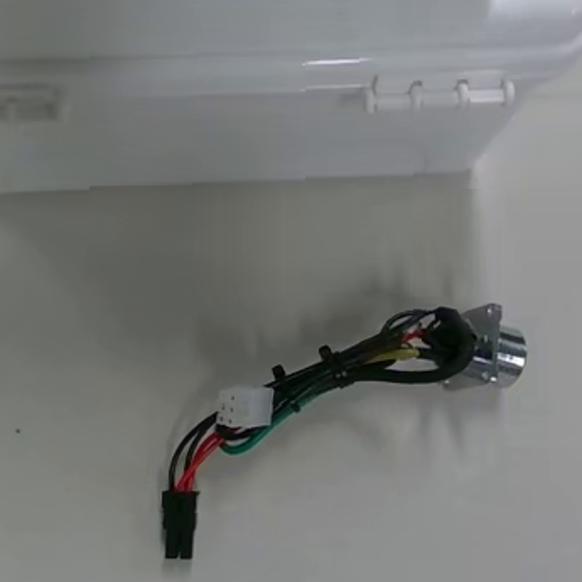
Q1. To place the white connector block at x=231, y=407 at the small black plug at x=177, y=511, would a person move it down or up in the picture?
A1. Down.

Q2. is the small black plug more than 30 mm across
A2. Nope.

